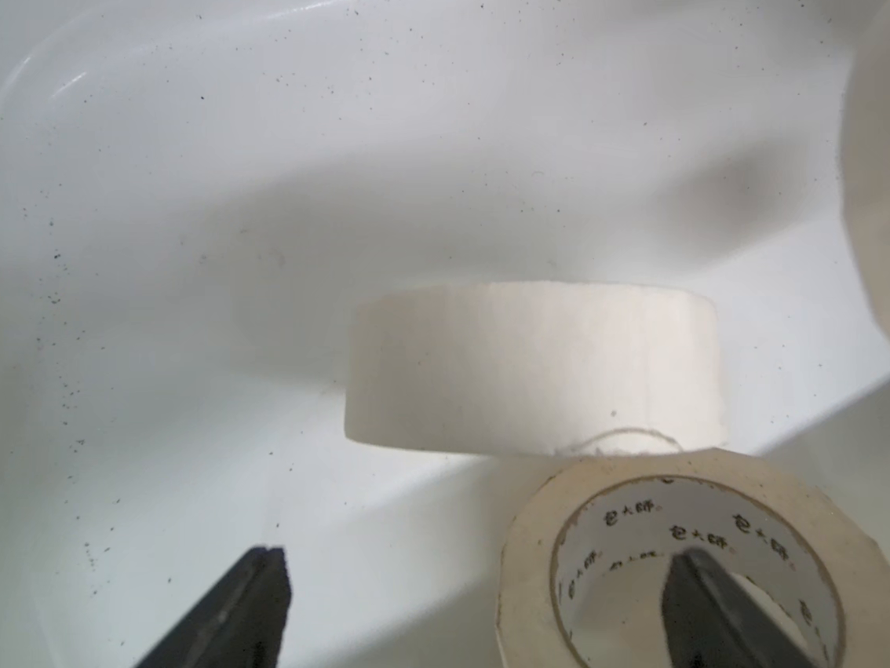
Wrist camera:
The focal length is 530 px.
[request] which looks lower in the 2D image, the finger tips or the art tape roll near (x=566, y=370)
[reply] The finger tips
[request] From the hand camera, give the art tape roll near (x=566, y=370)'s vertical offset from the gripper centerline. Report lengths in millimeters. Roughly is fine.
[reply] Up 19 mm
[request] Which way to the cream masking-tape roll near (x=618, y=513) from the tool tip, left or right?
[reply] Right
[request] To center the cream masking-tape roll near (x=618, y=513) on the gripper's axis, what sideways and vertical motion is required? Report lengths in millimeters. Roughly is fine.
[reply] Right 46 mm, then down 69 mm
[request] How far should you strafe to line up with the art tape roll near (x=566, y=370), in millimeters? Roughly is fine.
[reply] Right 16 mm
